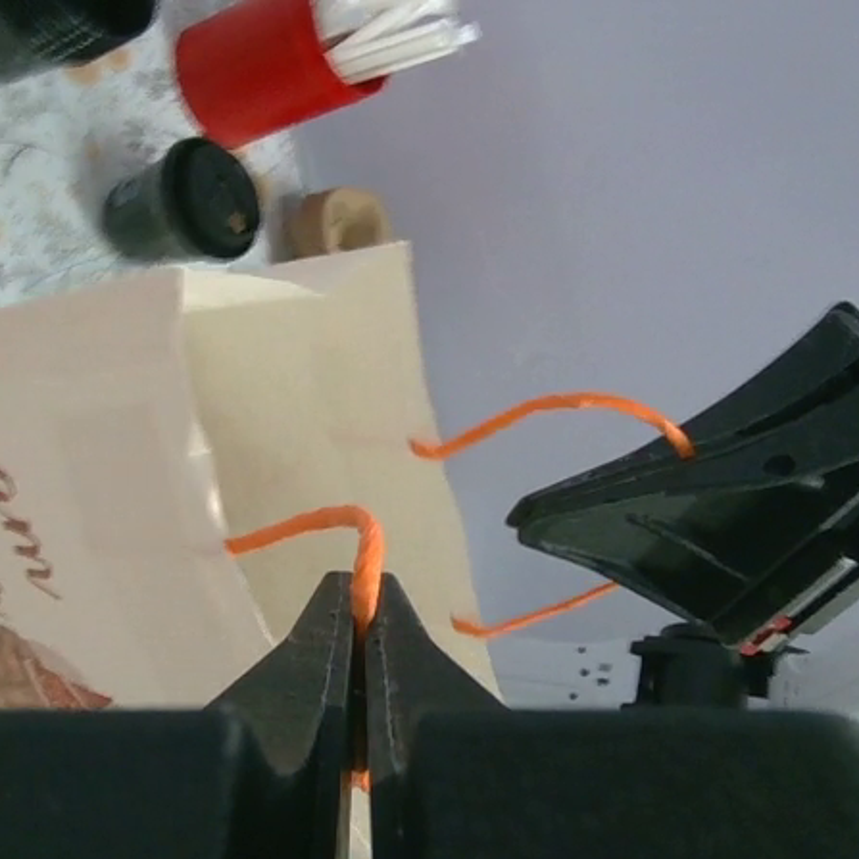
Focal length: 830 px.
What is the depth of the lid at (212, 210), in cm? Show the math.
True span ≈ 8.0 cm
Edges: (212, 143), (212, 256)
Span in the image = 256 - 143 = 113 px
Distance from the camera = focal length × true span / span in the image = 830 × 8.0 / 113 = 58.8 cm
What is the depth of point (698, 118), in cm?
71.3
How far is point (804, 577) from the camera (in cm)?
25.9
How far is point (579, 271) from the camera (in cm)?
81.6
